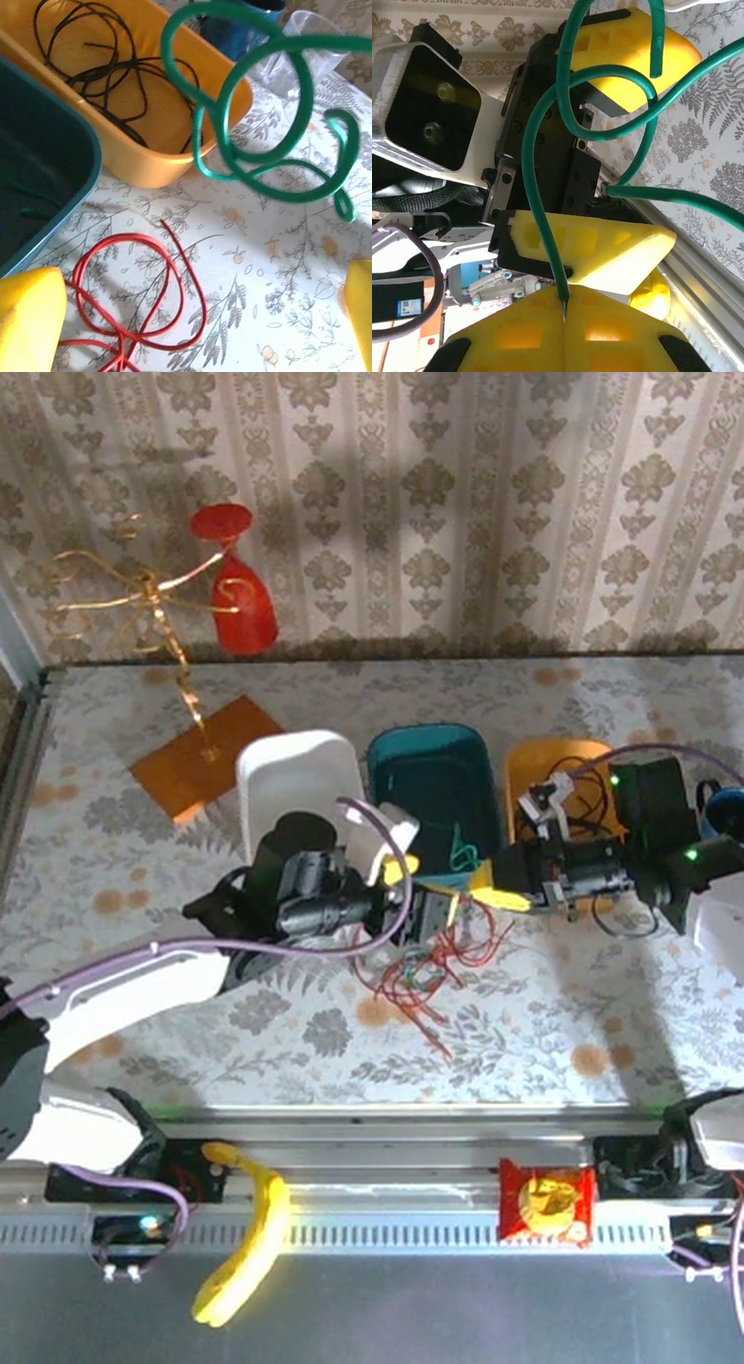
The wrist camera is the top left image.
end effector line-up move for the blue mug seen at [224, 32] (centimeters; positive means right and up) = (3.0, 0.9)
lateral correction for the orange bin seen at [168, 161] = left
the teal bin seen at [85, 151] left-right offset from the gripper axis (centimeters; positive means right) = -8.1
